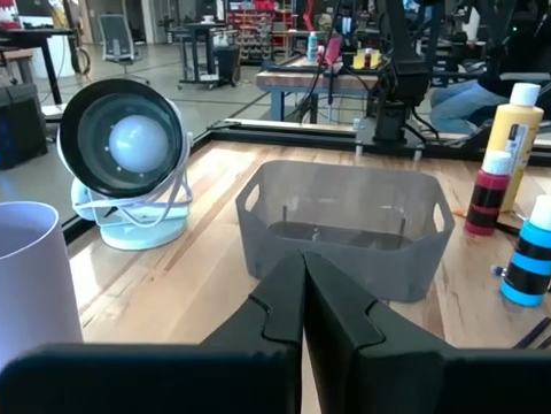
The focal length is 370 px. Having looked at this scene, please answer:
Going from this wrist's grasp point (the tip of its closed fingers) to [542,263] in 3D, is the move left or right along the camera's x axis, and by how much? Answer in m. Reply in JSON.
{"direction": "right", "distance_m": 0.222}

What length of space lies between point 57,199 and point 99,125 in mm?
2525

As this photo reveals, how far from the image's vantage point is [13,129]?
3091mm

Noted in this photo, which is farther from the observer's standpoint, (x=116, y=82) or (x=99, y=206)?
(x=99, y=206)

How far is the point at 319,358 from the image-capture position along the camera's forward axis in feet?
0.269

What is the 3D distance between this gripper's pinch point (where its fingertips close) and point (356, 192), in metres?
0.353

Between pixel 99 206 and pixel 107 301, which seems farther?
pixel 99 206

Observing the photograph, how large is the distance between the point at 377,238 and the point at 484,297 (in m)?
0.132

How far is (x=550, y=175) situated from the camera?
64.5cm

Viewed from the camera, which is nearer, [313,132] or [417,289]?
[417,289]

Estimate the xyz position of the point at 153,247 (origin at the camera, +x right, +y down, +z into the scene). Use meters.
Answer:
(-0.142, 0.047, 0.429)

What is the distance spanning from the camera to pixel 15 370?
3.4 cm

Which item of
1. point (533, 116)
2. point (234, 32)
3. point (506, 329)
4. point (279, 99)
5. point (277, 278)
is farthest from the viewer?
point (234, 32)

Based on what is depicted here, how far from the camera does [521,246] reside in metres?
0.329

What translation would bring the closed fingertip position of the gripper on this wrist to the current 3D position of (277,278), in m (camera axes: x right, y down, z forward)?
(-0.008, -0.004, -0.025)

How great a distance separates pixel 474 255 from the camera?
0.416 meters

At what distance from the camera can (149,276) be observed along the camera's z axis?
38.2cm

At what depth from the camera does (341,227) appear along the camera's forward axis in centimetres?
47.2

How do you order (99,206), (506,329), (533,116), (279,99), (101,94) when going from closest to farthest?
(506,329)
(101,94)
(99,206)
(533,116)
(279,99)

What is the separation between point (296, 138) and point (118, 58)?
150.90 inches

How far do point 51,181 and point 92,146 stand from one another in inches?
114.03

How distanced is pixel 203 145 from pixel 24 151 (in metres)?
3.201

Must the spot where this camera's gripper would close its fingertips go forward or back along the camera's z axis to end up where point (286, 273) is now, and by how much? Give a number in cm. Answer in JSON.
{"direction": "back", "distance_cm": 2.1}

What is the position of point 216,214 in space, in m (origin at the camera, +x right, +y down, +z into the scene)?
(-0.081, 0.010, 0.503)

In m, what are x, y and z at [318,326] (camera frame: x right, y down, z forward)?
(0.009, 0.026, 0.081)

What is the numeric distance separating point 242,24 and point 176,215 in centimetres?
440.4

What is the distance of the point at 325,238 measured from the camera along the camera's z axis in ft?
1.483
